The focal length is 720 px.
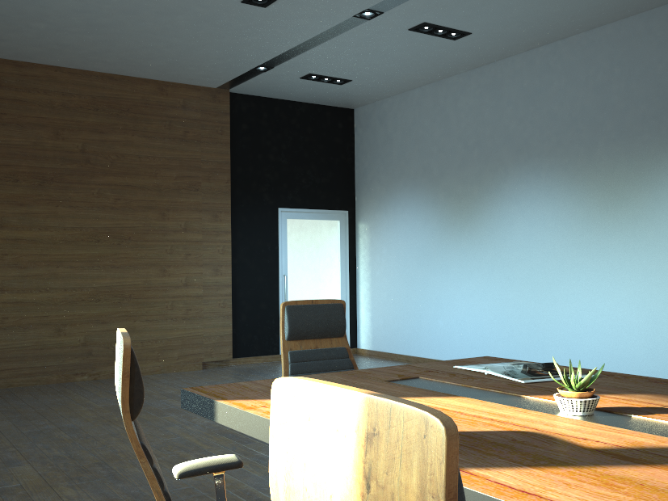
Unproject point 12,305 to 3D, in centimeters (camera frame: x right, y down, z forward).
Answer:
(-364, 62, 799)

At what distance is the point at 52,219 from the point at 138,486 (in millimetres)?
4879

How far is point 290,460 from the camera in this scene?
1053 millimetres

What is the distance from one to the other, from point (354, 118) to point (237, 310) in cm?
347

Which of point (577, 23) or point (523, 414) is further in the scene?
point (577, 23)

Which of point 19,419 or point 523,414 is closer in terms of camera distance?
point 523,414

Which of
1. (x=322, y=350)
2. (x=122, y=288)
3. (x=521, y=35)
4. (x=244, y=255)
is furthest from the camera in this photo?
(x=244, y=255)

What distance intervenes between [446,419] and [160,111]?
8.79 metres

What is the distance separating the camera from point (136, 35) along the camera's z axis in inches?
288

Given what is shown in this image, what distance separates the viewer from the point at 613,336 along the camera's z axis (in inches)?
284

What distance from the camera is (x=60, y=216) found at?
831 centimetres

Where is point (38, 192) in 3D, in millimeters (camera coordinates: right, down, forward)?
(-3417, -668, 8188)

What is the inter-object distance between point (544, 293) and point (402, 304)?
2.43 meters

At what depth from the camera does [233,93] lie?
32.0ft

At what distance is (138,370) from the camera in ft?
5.72

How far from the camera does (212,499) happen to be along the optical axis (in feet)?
13.0

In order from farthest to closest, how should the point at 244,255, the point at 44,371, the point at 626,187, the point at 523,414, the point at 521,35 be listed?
the point at 244,255 > the point at 44,371 > the point at 521,35 > the point at 626,187 > the point at 523,414

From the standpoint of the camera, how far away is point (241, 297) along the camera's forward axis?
31.9 feet

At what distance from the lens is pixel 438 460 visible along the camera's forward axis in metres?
0.79

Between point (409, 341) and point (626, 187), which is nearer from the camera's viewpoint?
point (626, 187)

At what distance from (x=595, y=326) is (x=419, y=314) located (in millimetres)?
2713

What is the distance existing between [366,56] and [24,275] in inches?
182

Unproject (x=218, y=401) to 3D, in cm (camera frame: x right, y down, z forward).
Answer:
(-43, 56, 265)
